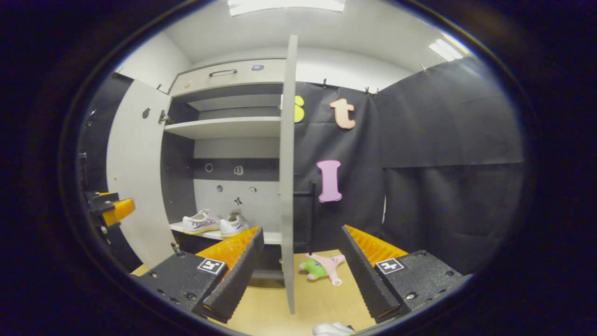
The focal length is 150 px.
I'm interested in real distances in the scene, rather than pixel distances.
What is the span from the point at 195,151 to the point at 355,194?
1.066 metres

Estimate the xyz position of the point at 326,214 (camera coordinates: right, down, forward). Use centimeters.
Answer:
(18.8, 34.0, 98.2)

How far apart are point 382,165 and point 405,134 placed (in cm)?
34.0

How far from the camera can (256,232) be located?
0.134 m

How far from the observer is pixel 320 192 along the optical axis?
0.987 meters

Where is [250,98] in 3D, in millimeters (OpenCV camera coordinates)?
(-217, -364, 561)

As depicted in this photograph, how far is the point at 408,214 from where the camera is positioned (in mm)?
745

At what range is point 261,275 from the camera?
1.431 feet

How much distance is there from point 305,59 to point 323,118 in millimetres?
774

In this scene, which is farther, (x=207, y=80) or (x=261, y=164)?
(x=261, y=164)

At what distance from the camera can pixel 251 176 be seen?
697mm

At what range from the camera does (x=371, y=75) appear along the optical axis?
1089mm

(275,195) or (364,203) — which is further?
(364,203)

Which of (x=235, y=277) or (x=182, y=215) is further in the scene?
(x=182, y=215)

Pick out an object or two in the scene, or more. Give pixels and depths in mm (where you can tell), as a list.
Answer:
- shoes (200,223): 426 mm
- wooden floor (317,294)

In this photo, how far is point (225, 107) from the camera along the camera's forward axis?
0.640m

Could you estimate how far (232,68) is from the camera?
39.2 cm

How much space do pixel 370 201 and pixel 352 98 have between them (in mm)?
930
